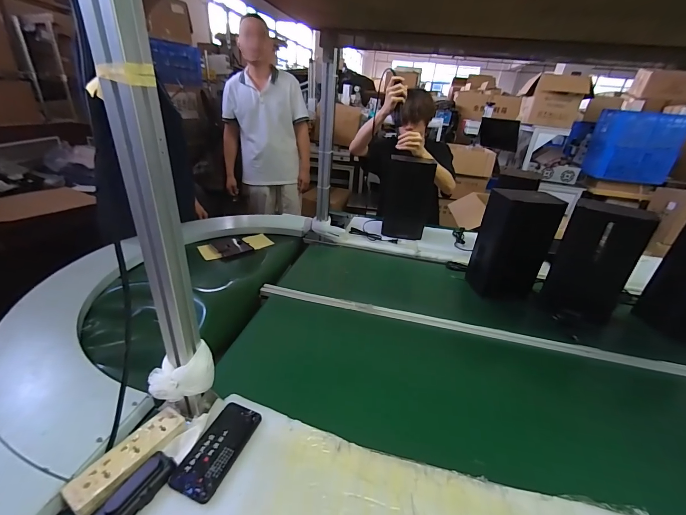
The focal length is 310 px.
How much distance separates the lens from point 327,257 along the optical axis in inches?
51.50

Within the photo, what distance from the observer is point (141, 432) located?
54.1cm

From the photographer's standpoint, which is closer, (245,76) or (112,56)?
(112,56)

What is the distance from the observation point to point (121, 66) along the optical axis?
32.9cm

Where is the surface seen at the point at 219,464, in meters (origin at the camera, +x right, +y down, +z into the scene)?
(-0.203, 0.339, 0.513)

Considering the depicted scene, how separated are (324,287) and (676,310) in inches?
46.98

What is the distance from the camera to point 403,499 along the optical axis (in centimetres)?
50.1

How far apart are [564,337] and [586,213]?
1.375ft

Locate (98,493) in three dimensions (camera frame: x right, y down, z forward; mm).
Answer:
(-358, 346, 457)

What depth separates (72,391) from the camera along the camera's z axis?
2.042 feet

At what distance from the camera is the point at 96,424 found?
555mm

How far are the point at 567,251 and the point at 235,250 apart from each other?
1190 mm

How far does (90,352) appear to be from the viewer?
73.4 centimetres

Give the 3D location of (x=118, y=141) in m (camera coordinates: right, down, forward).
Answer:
(-0.264, -0.136, 0.367)

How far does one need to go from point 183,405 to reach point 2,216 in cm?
160.2

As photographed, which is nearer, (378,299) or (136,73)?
(136,73)

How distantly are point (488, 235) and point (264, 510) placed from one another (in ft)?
3.219

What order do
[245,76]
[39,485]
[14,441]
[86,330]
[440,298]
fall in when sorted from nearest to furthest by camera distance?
[39,485]
[14,441]
[86,330]
[440,298]
[245,76]

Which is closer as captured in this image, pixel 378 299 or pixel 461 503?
pixel 461 503

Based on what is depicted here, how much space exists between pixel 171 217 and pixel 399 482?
1.808ft

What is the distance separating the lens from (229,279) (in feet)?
3.401

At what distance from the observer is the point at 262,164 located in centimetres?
203.1

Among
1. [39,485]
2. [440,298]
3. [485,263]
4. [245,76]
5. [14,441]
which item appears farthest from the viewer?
[245,76]
